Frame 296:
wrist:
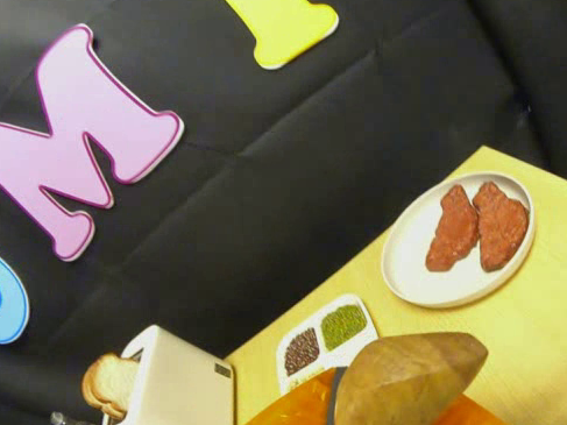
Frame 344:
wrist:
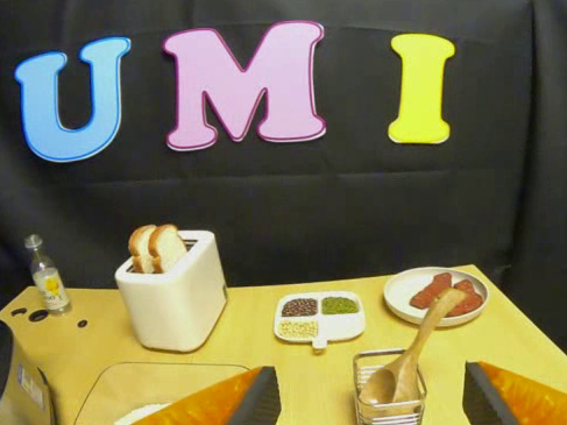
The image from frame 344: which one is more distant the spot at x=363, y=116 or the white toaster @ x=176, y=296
the spot at x=363, y=116
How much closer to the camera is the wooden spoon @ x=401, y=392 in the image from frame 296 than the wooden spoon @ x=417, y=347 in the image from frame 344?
31.6 cm
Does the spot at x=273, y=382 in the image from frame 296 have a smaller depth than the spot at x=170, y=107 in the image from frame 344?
yes
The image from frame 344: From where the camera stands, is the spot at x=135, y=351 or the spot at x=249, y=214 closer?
the spot at x=135, y=351
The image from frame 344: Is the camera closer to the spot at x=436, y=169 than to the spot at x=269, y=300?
no
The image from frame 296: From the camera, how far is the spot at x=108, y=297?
63.9 cm
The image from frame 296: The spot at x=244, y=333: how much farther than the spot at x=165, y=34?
17.9 cm
